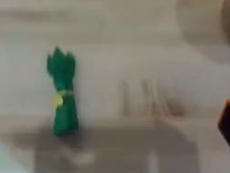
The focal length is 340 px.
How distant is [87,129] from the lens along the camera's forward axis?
1.322 ft

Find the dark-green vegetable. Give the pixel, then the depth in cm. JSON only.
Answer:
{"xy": [64, 93], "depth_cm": 40.1}

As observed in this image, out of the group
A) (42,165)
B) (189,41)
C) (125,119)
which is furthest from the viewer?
(189,41)

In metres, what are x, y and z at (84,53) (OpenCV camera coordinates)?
(-0.039, -0.042, 0.434)

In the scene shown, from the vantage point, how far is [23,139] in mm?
389

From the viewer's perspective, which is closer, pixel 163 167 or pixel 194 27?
pixel 163 167

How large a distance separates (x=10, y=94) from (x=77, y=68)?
0.293 feet

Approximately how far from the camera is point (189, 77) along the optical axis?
0.439 m

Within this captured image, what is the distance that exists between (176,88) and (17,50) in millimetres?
207

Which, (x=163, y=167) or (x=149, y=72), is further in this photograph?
(x=149, y=72)

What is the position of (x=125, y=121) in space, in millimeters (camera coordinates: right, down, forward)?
(12, 43, 412)

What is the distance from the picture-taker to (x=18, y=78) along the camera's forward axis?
1.353 feet

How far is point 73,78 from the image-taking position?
420 mm

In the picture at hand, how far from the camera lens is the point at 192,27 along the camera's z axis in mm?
463

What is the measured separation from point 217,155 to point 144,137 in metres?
0.086

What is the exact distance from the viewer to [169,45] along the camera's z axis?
45.1 cm

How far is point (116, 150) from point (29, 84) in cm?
13.5

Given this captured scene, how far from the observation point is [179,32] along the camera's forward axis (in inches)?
18.06
